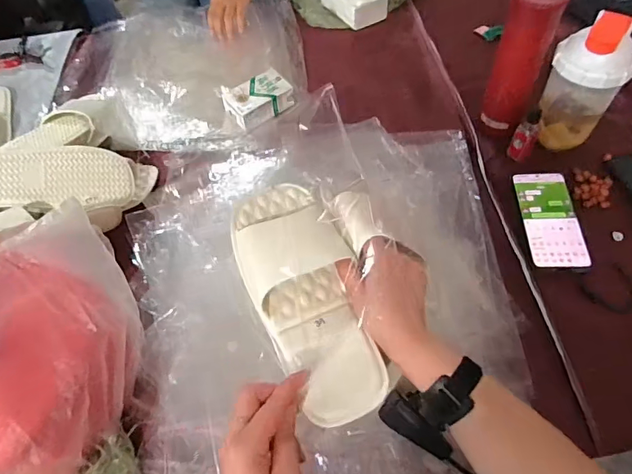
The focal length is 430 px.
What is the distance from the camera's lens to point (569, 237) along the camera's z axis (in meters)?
0.593

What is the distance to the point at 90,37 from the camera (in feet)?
3.234

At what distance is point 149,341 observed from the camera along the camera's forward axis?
0.539 metres

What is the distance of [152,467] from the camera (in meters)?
0.474

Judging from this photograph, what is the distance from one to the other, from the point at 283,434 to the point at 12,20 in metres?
1.784

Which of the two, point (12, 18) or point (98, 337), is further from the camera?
point (12, 18)

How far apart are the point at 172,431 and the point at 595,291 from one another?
1.805ft

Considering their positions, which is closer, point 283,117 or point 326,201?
point 326,201

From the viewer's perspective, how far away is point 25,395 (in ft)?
1.319

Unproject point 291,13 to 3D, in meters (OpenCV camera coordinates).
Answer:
(-0.053, -0.488, 0.946)

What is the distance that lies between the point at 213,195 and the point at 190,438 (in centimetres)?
34.0

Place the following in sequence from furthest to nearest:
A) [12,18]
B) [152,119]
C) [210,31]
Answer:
1. [12,18]
2. [210,31]
3. [152,119]

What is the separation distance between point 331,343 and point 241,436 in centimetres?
12.2

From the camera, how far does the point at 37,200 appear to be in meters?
0.614

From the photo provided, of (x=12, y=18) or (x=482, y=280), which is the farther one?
(x=12, y=18)

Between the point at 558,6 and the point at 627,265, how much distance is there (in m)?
0.350

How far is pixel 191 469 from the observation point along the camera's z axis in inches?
18.06

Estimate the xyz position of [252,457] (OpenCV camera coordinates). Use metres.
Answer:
(-0.048, 0.169, 0.331)

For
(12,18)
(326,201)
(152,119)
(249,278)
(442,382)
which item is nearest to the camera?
(442,382)

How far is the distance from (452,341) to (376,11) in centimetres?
72.1

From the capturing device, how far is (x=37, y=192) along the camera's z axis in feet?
2.026

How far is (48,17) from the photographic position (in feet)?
4.742

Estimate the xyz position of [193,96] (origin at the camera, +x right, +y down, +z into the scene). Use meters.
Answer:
(-0.222, -0.253, 0.782)
